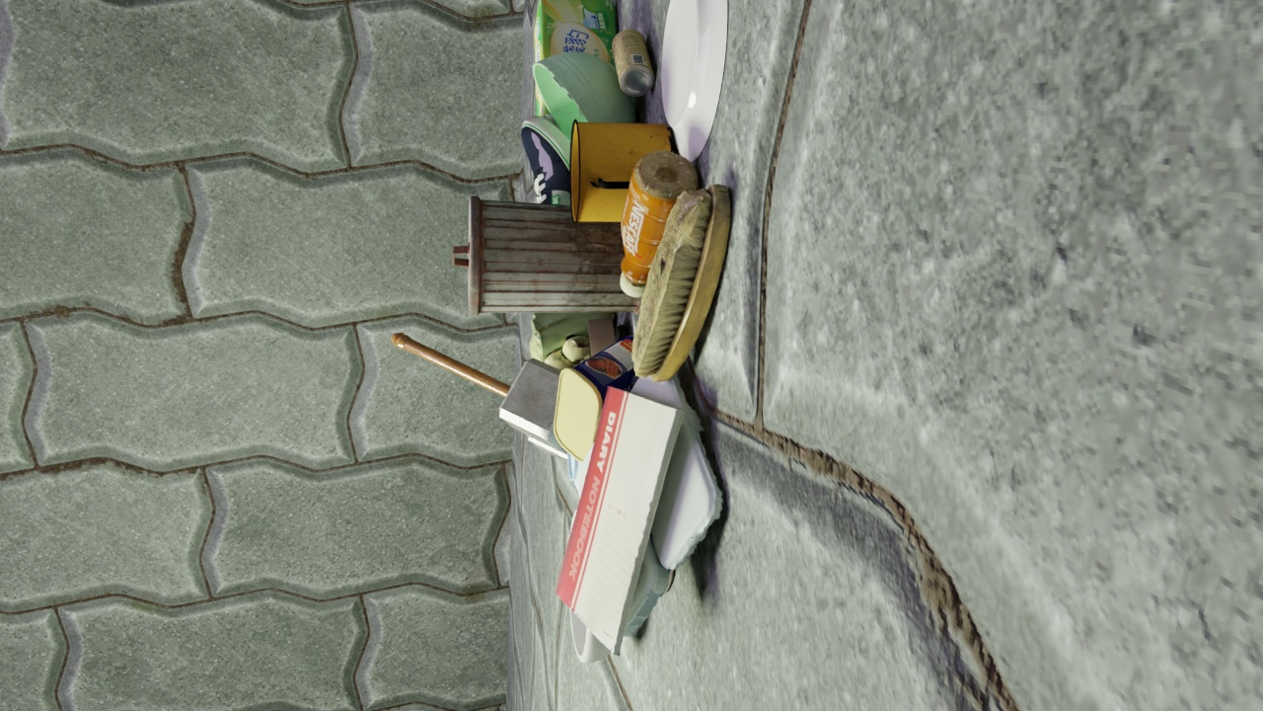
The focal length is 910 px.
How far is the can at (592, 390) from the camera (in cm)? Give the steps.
Endpoints: (629, 336), (562, 448)
Actual size: about 13.6 cm
Apparent size = sqrt((629 - 562)^2 + (448 - 336)^2) = 131 px
Distance from the camera = focal length * actual size / apparent size = 910 * 13.6 / 131 = 94.5 cm
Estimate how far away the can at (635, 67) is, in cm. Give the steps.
Endpoints: (625, 29), (640, 96)
Actual size: about 7.5 cm
Apparent size = sqrt((640 - 625)^2 + (96 - 29)^2) = 69 px
Distance from the camera = focal length * actual size / apparent size = 910 * 7.5 / 69 = 98.9 cm
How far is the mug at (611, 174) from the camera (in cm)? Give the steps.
Endpoints: (570, 148), (673, 148)
Actual size: about 10.1 cm
Apparent size = 673 - 570 = 103 px
Distance from the camera = focal length * actual size / apparent size = 910 * 10.1 / 103 = 89.2 cm
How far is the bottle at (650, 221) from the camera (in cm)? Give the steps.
Endpoints: (690, 161), (623, 292)
Actual size: about 13.7 cm
Apparent size = sqrt((690 - 623)^2 + (292 - 161)^2) = 147 px
Distance from the camera = focal length * actual size / apparent size = 910 * 13.7 / 147 = 84.8 cm
